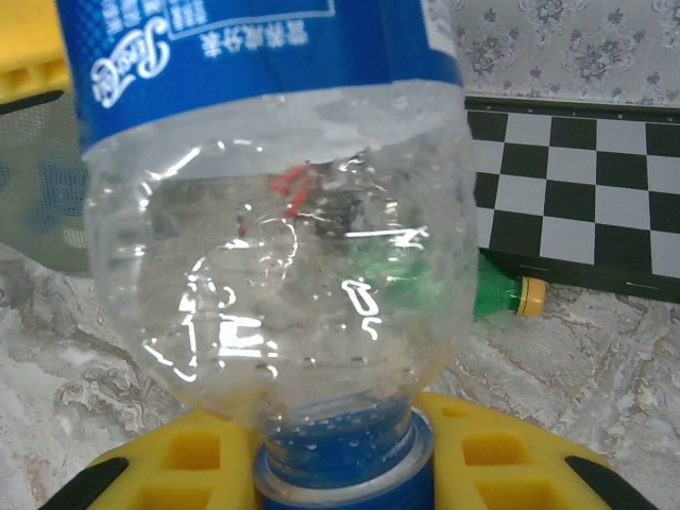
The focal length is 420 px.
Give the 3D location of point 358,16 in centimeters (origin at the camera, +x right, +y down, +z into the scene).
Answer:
(0.2, -3.0, 5.2)

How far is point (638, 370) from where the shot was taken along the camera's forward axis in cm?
31.5

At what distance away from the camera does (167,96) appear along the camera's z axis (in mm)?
52

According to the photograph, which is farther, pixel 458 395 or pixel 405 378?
pixel 458 395

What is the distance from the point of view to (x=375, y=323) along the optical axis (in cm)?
5.9

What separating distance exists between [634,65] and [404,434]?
20.58 inches

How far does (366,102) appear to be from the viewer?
54mm

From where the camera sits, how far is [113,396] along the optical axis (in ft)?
1.249

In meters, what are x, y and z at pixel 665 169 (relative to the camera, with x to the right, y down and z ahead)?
(0.277, -0.073, 0.350)

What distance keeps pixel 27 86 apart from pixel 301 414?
156mm

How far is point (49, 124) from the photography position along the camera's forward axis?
298 mm

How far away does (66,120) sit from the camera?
30.8 centimetres

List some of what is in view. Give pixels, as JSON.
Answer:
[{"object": "clear bottle", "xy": [276, 255]}]

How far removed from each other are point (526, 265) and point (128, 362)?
0.374m

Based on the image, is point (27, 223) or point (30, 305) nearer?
point (27, 223)

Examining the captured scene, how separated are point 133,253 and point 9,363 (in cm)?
48.4

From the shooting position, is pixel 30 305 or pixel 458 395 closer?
pixel 458 395

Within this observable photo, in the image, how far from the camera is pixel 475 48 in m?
0.468
